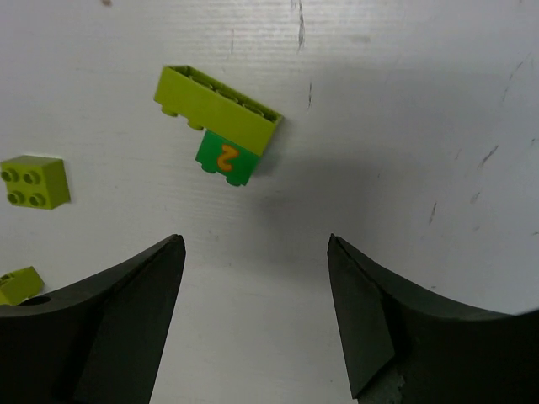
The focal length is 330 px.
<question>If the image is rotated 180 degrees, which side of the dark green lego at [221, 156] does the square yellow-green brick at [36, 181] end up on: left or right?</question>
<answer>right</answer>
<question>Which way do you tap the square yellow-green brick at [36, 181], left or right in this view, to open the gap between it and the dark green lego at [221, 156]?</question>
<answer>left</answer>
